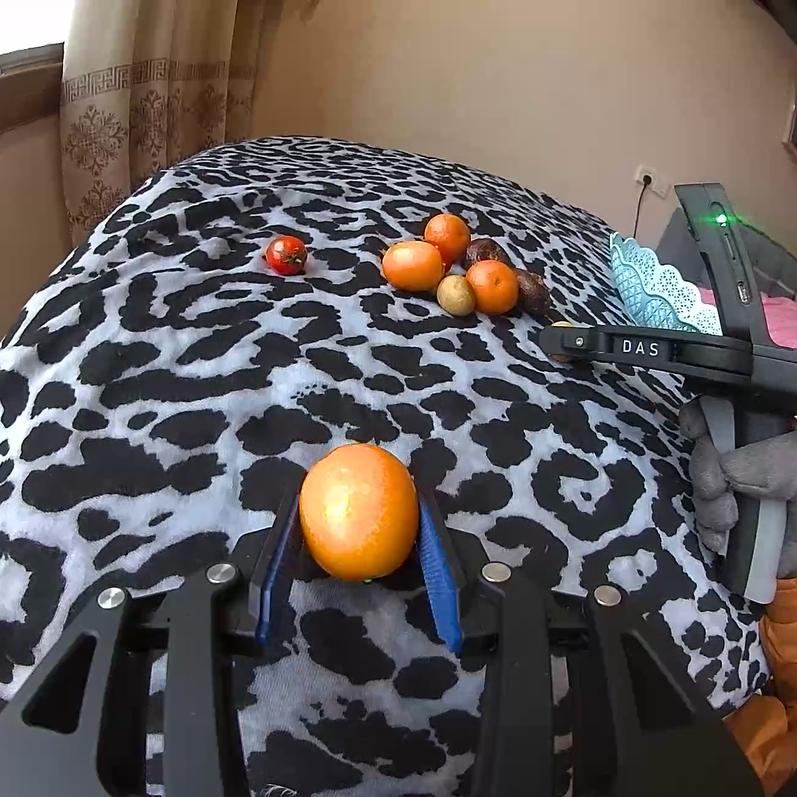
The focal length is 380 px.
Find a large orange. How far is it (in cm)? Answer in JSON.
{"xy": [411, 264], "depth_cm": 23.0}
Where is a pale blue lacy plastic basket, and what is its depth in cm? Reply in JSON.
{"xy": [656, 297], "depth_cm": 24.8}
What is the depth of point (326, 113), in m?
1.029
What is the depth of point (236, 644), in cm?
6.1
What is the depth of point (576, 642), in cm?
5.7
